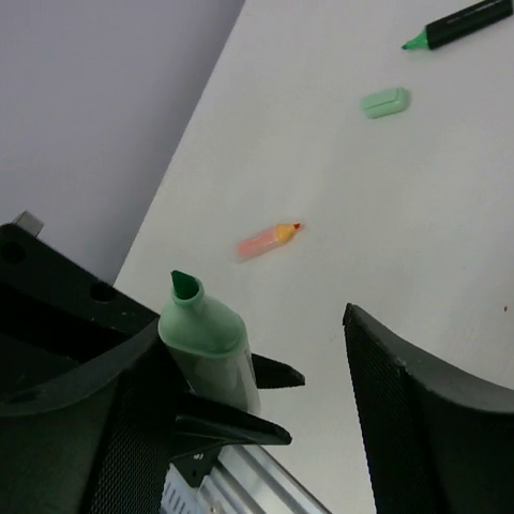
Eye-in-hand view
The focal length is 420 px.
Question: Please report the left/right offset of the pale green cap from the gripper. Give it in centimeters.
Answer: 11.7 to the right

Question: Please report the left/right offset of the black pen at [460, 24] from the gripper. Give it in centimeters.
Answer: 17.9 to the right

Question: Q: how far are the fingertips from the orange pen at [267, 238], in centimeters? Leave out the unit.
Answer: 32.1

Question: how far is the pale green cap in front of gripper along the direction its pointing
Give it in centimeters. Leave out the unit.
Answer: 30.2

